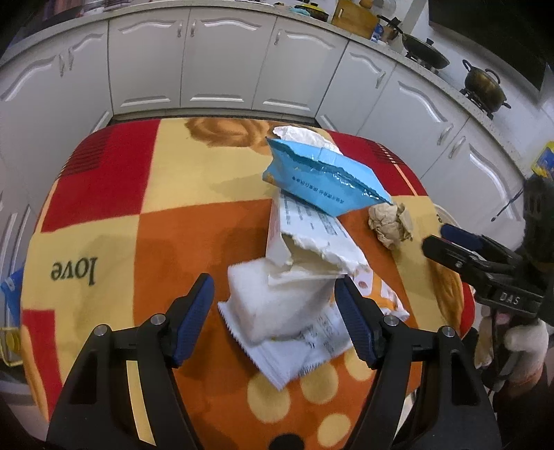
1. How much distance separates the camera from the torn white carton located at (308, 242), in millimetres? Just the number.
106
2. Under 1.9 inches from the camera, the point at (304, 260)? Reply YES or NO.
NO
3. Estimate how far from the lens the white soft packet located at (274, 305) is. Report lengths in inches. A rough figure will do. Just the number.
4
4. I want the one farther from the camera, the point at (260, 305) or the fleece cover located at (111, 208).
fleece cover located at (111, 208)
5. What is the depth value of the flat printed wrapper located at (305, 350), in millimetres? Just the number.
106
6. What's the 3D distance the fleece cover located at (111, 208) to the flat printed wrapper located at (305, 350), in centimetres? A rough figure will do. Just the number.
20
